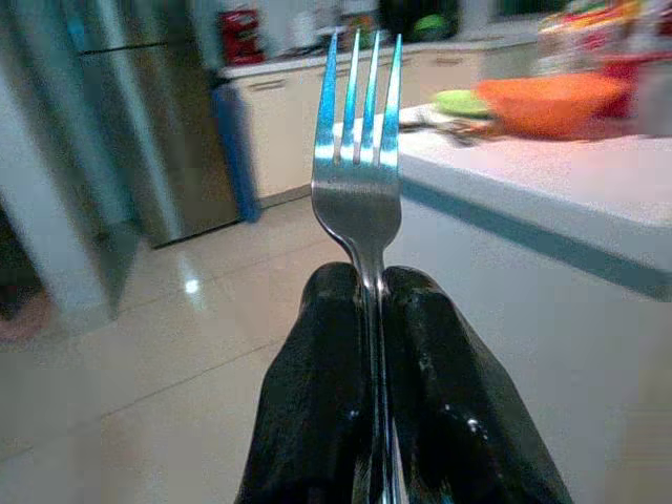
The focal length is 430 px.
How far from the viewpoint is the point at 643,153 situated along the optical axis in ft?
1.433

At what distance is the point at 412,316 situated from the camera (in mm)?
72

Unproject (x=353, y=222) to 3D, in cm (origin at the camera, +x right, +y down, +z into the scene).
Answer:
(0.5, -0.7, 11.2)

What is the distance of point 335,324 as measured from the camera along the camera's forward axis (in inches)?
2.69

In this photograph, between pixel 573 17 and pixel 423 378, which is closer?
pixel 423 378

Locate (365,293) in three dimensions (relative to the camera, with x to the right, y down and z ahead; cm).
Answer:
(0.7, 1.0, 9.6)

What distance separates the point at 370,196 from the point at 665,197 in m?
0.343

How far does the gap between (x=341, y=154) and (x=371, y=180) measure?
1.2cm

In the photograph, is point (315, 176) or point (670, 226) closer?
point (315, 176)

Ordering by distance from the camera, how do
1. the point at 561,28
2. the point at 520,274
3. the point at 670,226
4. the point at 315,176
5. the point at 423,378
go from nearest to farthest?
the point at 423,378 < the point at 315,176 < the point at 670,226 < the point at 520,274 < the point at 561,28

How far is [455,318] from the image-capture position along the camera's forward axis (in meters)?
0.072

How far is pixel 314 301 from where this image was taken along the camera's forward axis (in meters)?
0.075

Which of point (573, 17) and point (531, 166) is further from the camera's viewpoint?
point (573, 17)

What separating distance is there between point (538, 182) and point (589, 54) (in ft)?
1.437

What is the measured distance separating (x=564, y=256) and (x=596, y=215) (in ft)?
0.172

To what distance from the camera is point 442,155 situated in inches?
19.49

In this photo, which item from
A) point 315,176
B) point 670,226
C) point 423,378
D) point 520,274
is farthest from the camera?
point 520,274

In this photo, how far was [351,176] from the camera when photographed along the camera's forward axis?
119mm

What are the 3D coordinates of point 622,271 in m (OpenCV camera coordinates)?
(0.233, 0.019, 0.345)

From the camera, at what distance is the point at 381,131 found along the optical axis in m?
0.127

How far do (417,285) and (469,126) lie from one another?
21.84 inches

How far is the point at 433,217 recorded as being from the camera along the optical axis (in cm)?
51.1

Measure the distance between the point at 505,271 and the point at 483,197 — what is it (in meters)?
0.080
